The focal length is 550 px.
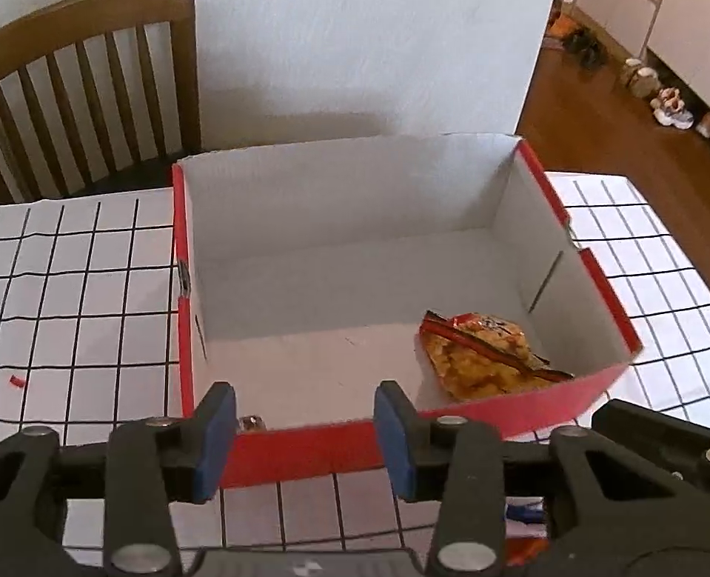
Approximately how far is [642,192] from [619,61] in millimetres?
903

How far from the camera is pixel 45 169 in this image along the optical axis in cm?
89.1

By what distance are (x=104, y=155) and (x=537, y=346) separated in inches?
33.93

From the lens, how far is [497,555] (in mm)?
62

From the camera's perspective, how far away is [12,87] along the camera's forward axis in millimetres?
746

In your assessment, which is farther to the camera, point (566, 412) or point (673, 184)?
point (673, 184)

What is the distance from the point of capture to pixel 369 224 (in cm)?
48.0

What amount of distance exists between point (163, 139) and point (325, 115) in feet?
1.361

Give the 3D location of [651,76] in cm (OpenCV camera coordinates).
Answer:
(138.0, -93.9, 214.5)

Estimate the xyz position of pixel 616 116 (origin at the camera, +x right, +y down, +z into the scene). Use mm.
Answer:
(1150, -724, 2136)

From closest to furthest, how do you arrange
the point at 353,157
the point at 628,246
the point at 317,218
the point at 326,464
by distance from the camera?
the point at 326,464 → the point at 353,157 → the point at 317,218 → the point at 628,246

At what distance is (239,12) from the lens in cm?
100.3

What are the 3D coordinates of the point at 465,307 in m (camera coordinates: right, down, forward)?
(0.094, 0.017, 0.464)

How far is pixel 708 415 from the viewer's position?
417 millimetres

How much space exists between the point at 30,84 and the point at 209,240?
596 millimetres

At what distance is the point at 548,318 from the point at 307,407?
20.6cm

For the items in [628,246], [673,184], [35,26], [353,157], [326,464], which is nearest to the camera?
[326,464]

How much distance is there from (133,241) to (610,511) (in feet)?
1.559

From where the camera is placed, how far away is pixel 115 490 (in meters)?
0.073

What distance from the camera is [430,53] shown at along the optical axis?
119.0 centimetres

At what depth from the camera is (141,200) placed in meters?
0.503

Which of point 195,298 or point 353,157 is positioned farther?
point 353,157

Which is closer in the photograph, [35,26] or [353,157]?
[353,157]
